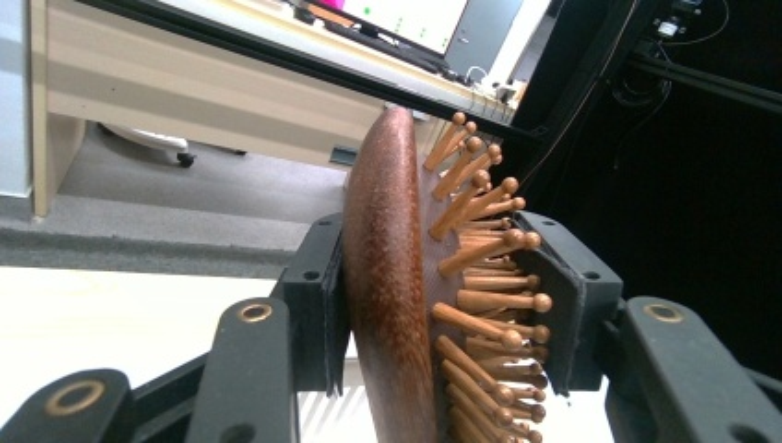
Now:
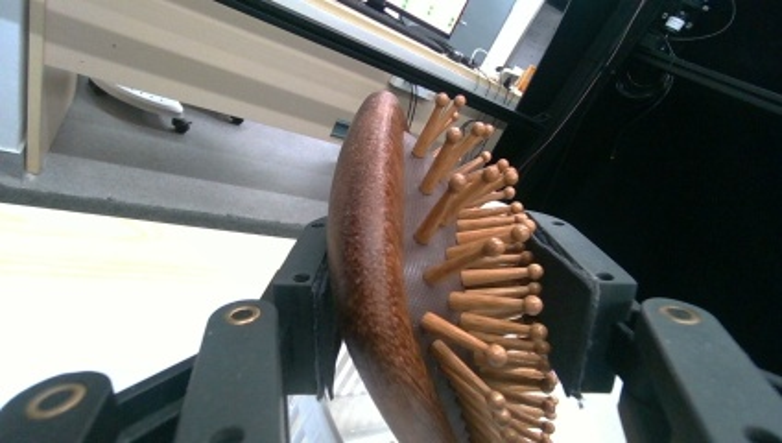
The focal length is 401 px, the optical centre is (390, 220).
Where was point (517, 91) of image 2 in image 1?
[515, 105]
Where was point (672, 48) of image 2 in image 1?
[666, 54]
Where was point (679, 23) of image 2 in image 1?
[672, 28]
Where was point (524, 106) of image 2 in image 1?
[520, 120]
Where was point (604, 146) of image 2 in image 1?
[606, 156]
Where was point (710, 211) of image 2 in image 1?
[721, 217]
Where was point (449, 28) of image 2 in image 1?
[443, 48]
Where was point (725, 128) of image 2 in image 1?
[729, 131]
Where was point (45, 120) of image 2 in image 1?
[51, 164]
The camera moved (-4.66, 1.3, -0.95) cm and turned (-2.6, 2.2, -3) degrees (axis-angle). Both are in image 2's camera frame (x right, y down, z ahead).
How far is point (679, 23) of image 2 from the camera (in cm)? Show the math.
In image 1: (672, 28)
Lens distortion: small
Corrected for the turn = (672, 28) rotated by (2.6, -2.2, 3) degrees = (665, 25)
Disparity in x = 665 - 679 = -14 px
Pixels from centre = 665 - 390 = 275 px
Depth = (focal length · move right - pixels from centre · move ahead) / disparity = (401 · (-4.66) - 275 · (-0.95)) / (-14) = (-1868.66 - (-261.25)) / (-14) = -1607.41 / (-14) = 114.8 cm
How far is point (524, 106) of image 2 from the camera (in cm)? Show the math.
In image 1: (520, 120)
Lens distortion: small
Corrected for the turn = (520, 120) rotated by (2.6, -2.2, 3) degrees = (510, 108)
Disparity in x = 510 - 524 = -14 px
Pixels from centre = 510 - 390 = 120 px
Depth = (focal length · move right - pixels from centre · move ahead) / disparity = (401 · (-4.66) - 120 · (-0.95)) / (-14) = (-1868.66 - (-114)) / (-14) = -1754.66 / (-14) = 125.3 cm
